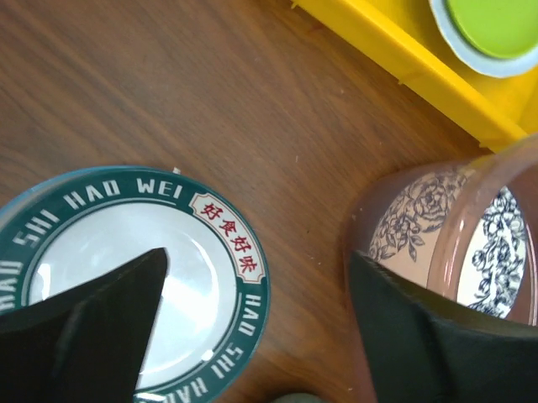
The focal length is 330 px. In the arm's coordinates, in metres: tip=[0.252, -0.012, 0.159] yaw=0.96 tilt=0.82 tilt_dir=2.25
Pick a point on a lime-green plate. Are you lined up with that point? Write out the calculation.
Lime-green plate: at (499, 27)
Where the gripper would land if lowered vertically: (219, 226)
Offset right in the picture ≈ 0.269 m
Offset up in the picture ≈ 0.186 m
Picture right, in the arm's axes = (cos(yaw), sin(yaw)) = (cos(0.96), sin(0.96)) = (0.574, 0.819)
Picture up, in the arm's axes = (-sin(yaw), cos(yaw)) = (-0.819, 0.574)
Move = offset right × picture right + offset up × picture up = 0.269 × (0.574, 0.819) + 0.186 × (-0.819, 0.574) = (0.002, 0.327) m
Target = tip + move = (0.252, -0.012) + (0.002, 0.327) = (0.254, 0.315) m
Distance to move = √(0.002² + 0.327²) = 0.327 m
Lined up (within 0.02 m)? 0.327 ≥ 0.02, so no
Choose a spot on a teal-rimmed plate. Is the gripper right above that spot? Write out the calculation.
Teal-rimmed plate: at (103, 217)
Where the gripper would land if lowered vertically: (219, 226)
Offset right in the picture ≈ -0.083 m
Offset up in the picture ≈ 0.008 m
Picture right, in the arm's axes = (cos(yaw), sin(yaw)) = (cos(0.96), sin(0.96)) = (0.574, 0.819)
Picture up, in the arm's axes = (-sin(yaw), cos(yaw)) = (-0.819, 0.574)
Move = offset right × picture right + offset up × picture up = -0.083 × (0.574, 0.819) + 0.008 × (-0.819, 0.574) = (-0.054, -0.063) m
Target = tip + move = (0.252, -0.012) + (-0.054, -0.063) = (0.198, -0.075) m
Distance to move = √((-0.054)² + (-0.063)²) = 0.083 m
Lined up (within 0.02 m)? 0.083 ≥ 0.02, so no
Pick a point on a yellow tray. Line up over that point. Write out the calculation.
Yellow tray: at (395, 31)
Where the gripper would land if lowered vertically: (219, 226)
Offset right in the picture ≈ 0.131 m
Offset up in the picture ≈ 0.151 m
Picture right, in the arm's axes = (cos(yaw), sin(yaw)) = (cos(0.96), sin(0.96)) = (0.574, 0.819)
Picture up, in the arm's axes = (-sin(yaw), cos(yaw)) = (-0.819, 0.574)
Move = offset right × picture right + offset up × picture up = 0.131 × (0.574, 0.819) + 0.151 × (-0.819, 0.574) = (-0.048, 0.194) m
Target = tip + move = (0.252, -0.012) + (-0.048, 0.194) = (0.204, 0.182) m
Distance to move = √((-0.048)² + 0.194²) = 0.200 m
Lined up before moving (within 0.02 m)? 0.200 ≥ 0.02, so no
